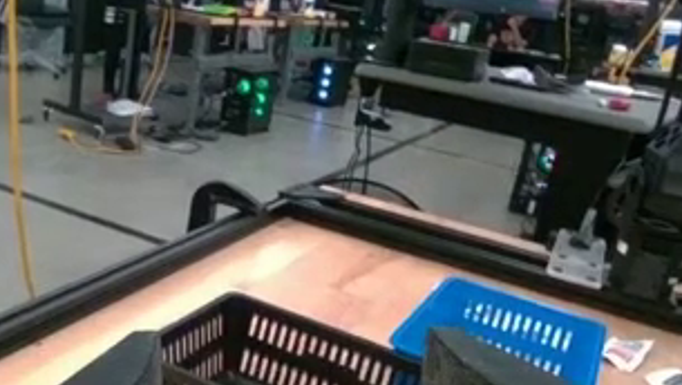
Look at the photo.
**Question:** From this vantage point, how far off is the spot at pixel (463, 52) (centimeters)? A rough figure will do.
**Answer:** About 123 cm from the camera.

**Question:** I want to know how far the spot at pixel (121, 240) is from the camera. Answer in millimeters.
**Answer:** Estimated at 2745 mm.

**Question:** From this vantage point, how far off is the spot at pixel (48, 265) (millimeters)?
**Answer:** It's 2387 mm away.

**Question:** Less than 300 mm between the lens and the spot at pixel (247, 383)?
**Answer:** no

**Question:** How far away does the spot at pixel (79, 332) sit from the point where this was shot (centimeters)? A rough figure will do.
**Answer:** The camera is 47 cm from the spot at pixel (79, 332).

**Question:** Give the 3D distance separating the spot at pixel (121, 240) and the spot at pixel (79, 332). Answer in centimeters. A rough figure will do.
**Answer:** Approximately 237 cm.

